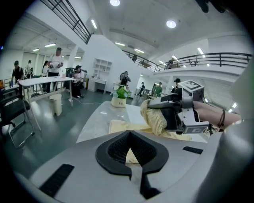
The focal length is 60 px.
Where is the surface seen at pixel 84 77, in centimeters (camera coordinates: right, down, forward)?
(-187.1, -97.8, 212.6)

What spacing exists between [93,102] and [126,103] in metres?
1.573

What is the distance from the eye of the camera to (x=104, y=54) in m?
2.933

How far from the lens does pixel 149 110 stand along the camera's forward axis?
198 mm

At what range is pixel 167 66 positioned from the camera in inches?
152.28

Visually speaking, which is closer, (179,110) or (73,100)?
(179,110)

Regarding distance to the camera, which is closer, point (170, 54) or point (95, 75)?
point (95, 75)

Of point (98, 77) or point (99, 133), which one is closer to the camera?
point (99, 133)

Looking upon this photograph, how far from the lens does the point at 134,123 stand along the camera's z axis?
0.349 m

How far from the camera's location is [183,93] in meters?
0.140

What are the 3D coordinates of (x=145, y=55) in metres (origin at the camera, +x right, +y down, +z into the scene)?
(2.245, -6.188, 6.844)

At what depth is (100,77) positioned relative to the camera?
129.90 inches

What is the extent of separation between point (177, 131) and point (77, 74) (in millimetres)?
2865

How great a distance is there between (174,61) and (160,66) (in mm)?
1456

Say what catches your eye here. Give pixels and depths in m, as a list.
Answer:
- flat pants (119, 126): 0.256 m

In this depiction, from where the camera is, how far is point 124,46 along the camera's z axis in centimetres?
607.2

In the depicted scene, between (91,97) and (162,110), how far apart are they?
8.955 ft

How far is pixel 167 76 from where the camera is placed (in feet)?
12.057
